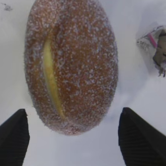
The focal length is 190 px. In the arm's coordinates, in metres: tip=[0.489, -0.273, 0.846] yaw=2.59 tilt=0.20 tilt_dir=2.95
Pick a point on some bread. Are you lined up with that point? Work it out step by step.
Bread: at (71, 60)
Going straight down, the gripper lands at: (72, 113)
Offset right in the image ≈ -0.001 m
Offset up in the image ≈ 0.037 m
Image right, in the arm's axes = (cos(yaw), sin(yaw)) = (cos(2.59), sin(2.59)) = (-0.852, 0.524)
Image up, in the arm's axes = (-sin(yaw), cos(yaw)) = (-0.524, -0.852)
Move = offset right × image right + offset up × image up = -0.001 × (-0.852, 0.524) + 0.037 × (-0.524, -0.852) = (-0.019, -0.032) m
New position = tip + move = (0.489, -0.273) + (-0.019, -0.032) = (0.470, -0.305) m
Distance to move = √((-0.019)² + (-0.032)²) = 0.037 m
Lined up (within 0.02 m)? 0.037 ≥ 0.02, so no
